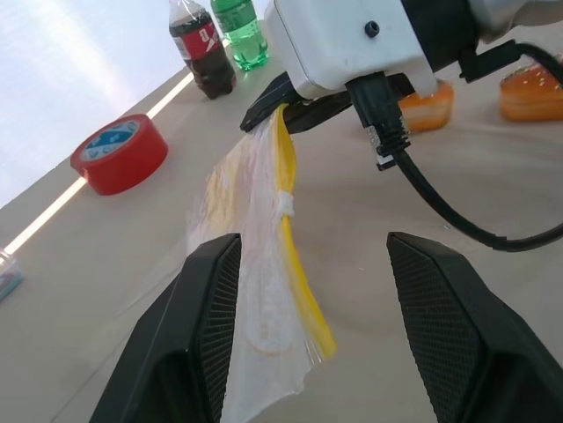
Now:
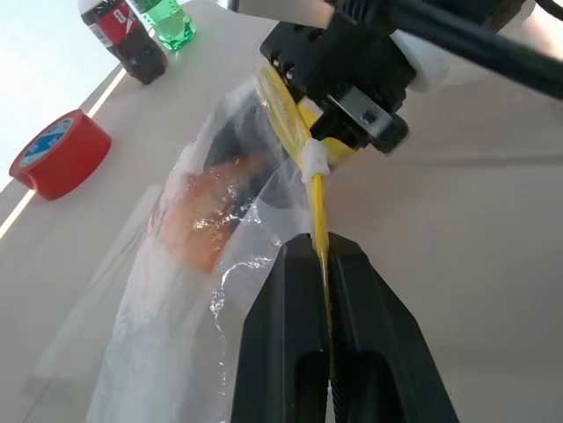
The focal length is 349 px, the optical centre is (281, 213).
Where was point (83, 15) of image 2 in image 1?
[171, 27]
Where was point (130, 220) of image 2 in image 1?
[177, 244]
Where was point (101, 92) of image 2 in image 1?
[166, 92]
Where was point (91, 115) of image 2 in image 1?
[152, 113]
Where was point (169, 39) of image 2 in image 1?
[242, 59]
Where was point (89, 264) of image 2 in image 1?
[132, 278]
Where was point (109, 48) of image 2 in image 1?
[186, 60]
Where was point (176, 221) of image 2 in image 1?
hidden
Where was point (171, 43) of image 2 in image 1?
[243, 63]
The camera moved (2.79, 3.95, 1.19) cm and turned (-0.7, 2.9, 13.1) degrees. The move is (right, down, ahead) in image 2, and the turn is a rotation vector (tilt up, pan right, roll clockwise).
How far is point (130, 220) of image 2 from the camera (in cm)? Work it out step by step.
In image 1: (177, 244)
Lens distortion: small
With the camera's turn undone = (177, 244) rotated by (0.7, -2.9, -13.1) degrees = (167, 265)
Parallax in y = 265 − 220 = 45 px
Pixels from centre = 265 − 213 = 52 px
Depth = (focal length × move down − pixels from centre × move ahead) ÷ parallax = (349 × 3.95 − 52 × 1.19) ÷ 45 = (1378.55 − 61.88) ÷ 45 = 1316.67 ÷ 45 = 29.3 cm
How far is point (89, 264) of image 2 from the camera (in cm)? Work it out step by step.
In image 1: (132, 278)
Lens distortion: small
With the camera's turn undone = (132, 278) rotated by (0.7, -2.9, -13.1) degrees = (130, 310)
Parallax in y = 310 − 264 = 46 px
Pixels from centre = 310 − 213 = 97 px
Depth = (focal length × move down − pixels from centre × move ahead) ÷ parallax = (349 × 3.95 − 97 × 1.19) ÷ 46 = (1378.55 − 115.43) ÷ 46 = 1263.12 ÷ 46 = 27.5 cm
